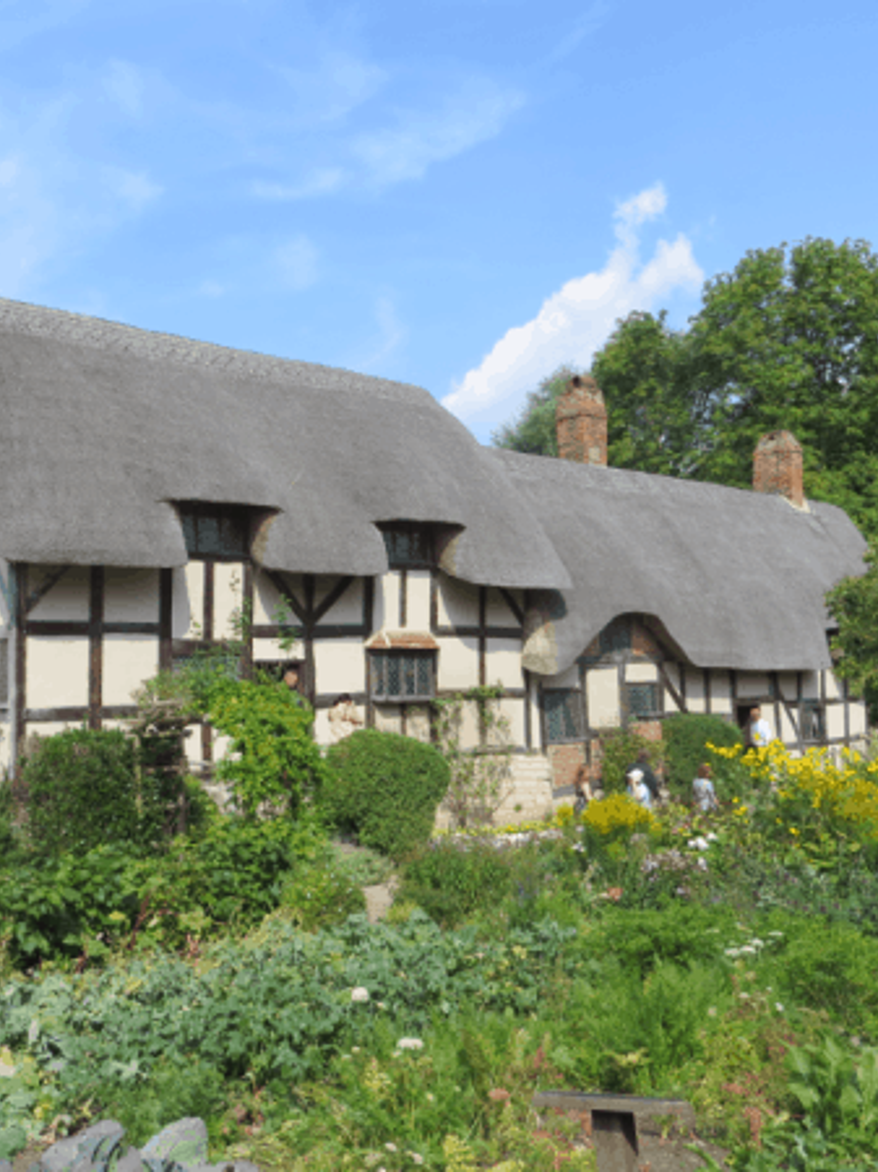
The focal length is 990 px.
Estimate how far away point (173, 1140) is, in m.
3.81
